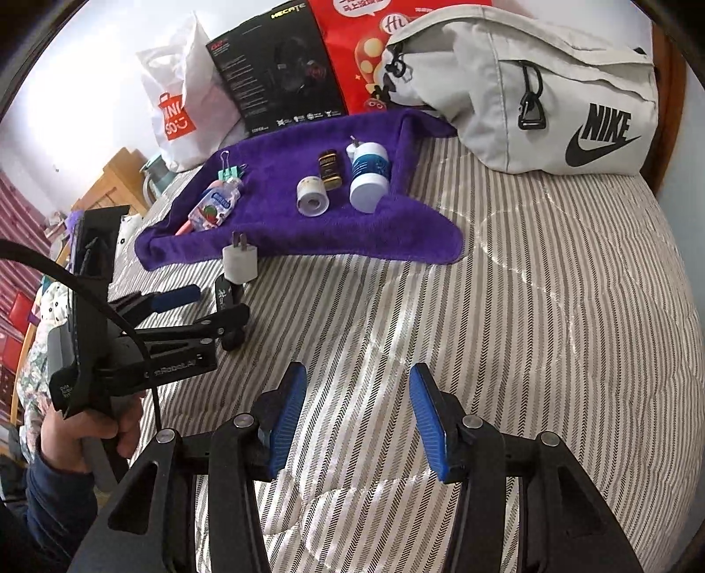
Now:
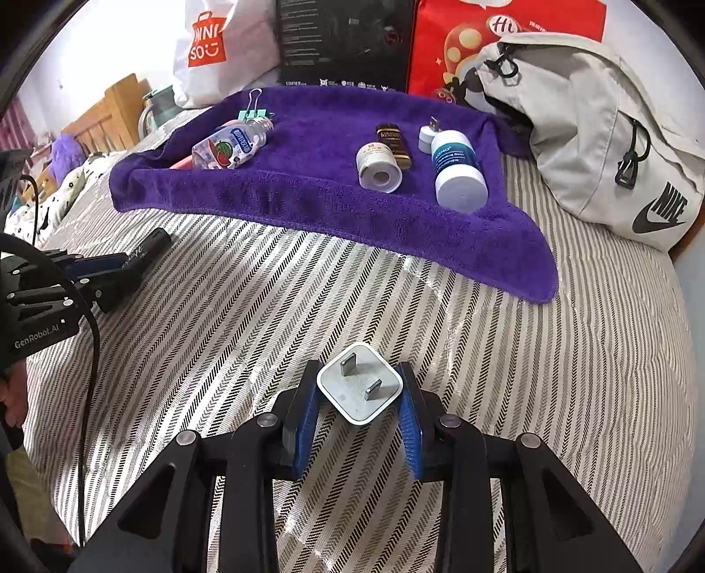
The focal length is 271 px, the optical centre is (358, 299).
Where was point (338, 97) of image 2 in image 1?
[287, 138]
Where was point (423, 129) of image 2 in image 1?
[348, 148]
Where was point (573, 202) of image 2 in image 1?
[496, 160]
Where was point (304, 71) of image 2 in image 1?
[262, 117]
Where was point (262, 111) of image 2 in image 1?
[234, 168]
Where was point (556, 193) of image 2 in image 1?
[481, 158]
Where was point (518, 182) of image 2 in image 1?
[443, 162]
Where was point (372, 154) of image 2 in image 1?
[302, 189]
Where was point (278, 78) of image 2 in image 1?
[245, 128]
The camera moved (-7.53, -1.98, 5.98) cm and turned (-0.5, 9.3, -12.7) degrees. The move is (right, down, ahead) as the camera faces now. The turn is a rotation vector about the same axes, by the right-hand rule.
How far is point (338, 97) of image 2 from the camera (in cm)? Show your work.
Match in image 1: (287, 138)
Lens distortion: too large to triangulate
Depth by eye ≈ 25.4 cm
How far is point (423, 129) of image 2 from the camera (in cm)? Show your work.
Match in image 1: (348, 148)
Lens distortion: too large to triangulate
Depth by eye ≈ 20.5 cm
